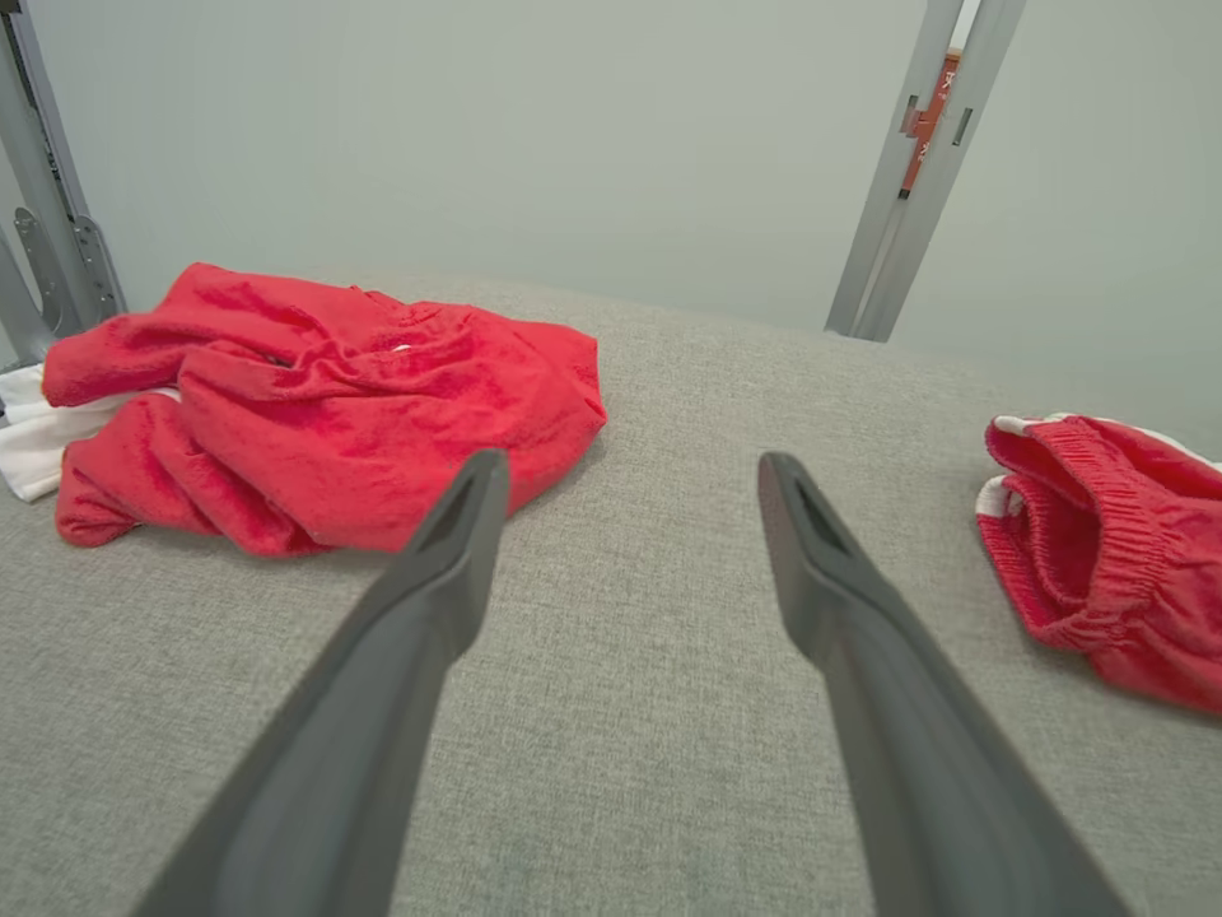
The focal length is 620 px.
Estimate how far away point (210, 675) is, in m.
0.19
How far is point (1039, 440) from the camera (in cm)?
24.7
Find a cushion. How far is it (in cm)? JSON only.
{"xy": [616, 713], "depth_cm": 19.1}
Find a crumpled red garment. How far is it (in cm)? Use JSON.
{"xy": [335, 409], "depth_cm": 22.1}
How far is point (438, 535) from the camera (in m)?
0.09
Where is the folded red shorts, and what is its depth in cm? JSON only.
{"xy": [1176, 610], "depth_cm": 19.4}
